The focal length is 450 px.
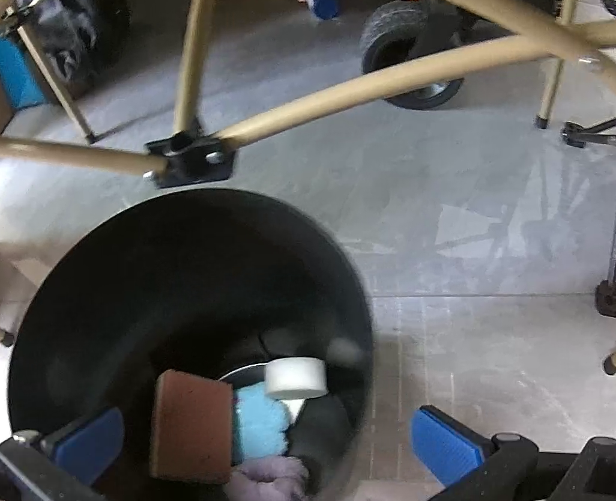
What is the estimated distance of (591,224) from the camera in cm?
56.2

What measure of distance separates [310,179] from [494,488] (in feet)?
1.99

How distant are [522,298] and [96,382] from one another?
1.576 feet

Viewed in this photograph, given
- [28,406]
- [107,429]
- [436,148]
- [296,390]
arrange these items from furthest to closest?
[436,148], [296,390], [28,406], [107,429]

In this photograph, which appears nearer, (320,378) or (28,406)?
(28,406)

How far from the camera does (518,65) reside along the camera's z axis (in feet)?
2.58

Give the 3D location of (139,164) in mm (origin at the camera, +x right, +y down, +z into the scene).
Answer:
(-95, -51, 240)

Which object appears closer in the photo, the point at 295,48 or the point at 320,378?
the point at 320,378

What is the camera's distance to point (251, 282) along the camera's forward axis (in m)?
0.35

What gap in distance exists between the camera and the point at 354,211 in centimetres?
61.1

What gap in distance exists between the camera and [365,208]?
2.010 ft

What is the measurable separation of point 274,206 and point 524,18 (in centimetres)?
17.4

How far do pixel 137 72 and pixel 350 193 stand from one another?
2.040ft

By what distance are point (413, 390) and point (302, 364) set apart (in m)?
0.14

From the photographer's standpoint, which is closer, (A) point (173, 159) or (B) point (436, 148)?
(A) point (173, 159)

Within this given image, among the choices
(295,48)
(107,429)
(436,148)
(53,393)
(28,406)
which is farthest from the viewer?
(295,48)

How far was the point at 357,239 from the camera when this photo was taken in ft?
1.92

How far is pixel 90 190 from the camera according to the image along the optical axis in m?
0.71

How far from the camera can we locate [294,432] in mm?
425

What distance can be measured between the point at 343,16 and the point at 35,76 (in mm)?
716

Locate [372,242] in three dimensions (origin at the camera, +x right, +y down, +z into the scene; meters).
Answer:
(0.084, -0.010, 0.580)

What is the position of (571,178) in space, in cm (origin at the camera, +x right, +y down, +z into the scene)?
(41.6, -12.5, 61.3)

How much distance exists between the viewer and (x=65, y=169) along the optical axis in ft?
2.48
